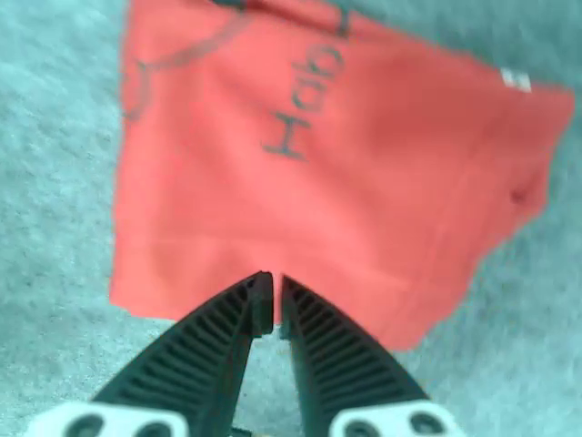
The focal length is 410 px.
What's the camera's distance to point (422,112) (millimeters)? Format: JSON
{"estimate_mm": 171}
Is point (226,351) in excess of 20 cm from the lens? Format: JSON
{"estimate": false}
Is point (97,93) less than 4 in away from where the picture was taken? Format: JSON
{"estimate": false}
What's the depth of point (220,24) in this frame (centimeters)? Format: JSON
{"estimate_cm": 15.6}
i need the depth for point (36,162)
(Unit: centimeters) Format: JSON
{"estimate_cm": 18.4}
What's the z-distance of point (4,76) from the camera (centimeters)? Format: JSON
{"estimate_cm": 16.7}
